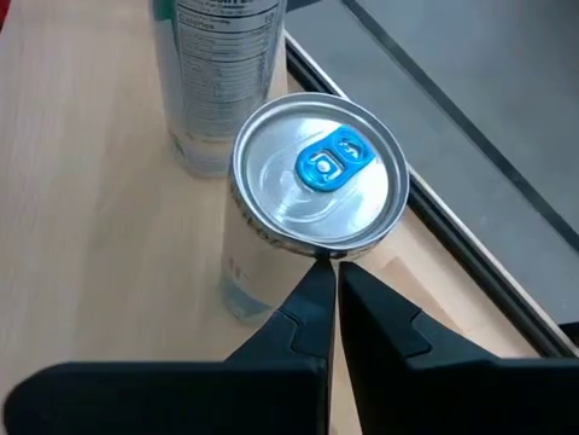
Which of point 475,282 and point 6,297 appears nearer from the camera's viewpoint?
point 6,297

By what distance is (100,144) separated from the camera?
249 millimetres

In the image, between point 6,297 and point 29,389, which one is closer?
point 29,389

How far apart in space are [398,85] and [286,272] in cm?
171.4

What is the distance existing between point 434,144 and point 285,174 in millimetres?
1595

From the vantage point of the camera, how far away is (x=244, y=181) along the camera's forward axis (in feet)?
0.370

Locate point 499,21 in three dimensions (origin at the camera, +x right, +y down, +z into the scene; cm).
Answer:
(109.0, -101.4, 195.4)

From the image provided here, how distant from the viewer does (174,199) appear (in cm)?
24.3

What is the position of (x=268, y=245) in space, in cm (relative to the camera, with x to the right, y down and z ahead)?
(-0.6, 0.8, 11.5)

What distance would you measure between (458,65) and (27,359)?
1978 millimetres

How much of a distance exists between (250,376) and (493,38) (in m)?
2.312

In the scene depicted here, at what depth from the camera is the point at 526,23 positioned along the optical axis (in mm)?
1978

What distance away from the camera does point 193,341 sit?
0.706ft

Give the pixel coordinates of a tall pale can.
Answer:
(218, 73)

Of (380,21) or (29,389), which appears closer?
(29,389)

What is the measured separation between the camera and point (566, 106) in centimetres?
177.7

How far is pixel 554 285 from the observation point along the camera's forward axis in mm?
1403

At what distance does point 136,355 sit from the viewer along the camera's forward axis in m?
0.208
